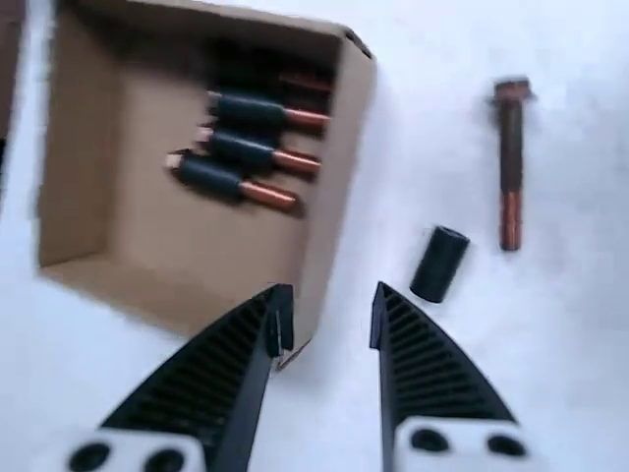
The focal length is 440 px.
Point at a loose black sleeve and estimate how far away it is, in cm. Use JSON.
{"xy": [438, 265], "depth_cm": 21.0}
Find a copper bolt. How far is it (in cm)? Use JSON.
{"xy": [510, 163], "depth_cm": 19.9}
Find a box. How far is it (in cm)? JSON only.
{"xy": [74, 157], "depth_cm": 24.9}
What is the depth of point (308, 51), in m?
0.204
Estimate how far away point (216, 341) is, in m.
0.107
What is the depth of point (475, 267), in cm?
22.0
